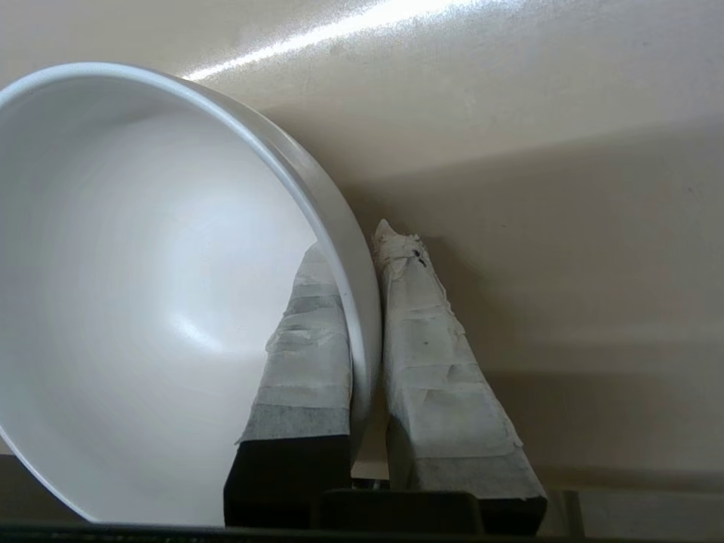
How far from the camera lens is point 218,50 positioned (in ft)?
0.50

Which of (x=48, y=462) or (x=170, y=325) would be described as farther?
(x=170, y=325)

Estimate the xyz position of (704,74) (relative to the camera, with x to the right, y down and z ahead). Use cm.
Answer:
(8.2, -4.7, 12.3)

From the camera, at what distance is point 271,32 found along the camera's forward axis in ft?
0.47

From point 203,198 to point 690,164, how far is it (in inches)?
5.53

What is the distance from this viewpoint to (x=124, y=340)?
16.4 centimetres

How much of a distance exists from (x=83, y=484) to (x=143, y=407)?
1.17 inches

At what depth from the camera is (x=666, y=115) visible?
5.05 inches

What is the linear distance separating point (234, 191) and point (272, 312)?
0.04 metres

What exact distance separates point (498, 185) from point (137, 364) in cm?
13.4

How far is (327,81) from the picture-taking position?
14.7 cm

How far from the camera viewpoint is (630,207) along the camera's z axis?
0.458 ft

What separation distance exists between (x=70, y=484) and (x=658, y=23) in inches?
7.77

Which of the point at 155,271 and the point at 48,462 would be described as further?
the point at 155,271

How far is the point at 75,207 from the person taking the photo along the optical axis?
146 mm

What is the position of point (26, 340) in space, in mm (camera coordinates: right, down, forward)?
(-106, 22, 145)

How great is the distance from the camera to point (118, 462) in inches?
5.75

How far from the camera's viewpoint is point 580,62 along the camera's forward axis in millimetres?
128

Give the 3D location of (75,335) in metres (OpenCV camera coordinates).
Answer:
(-0.096, 0.021, 0.155)

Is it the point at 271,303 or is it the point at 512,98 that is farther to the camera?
the point at 271,303
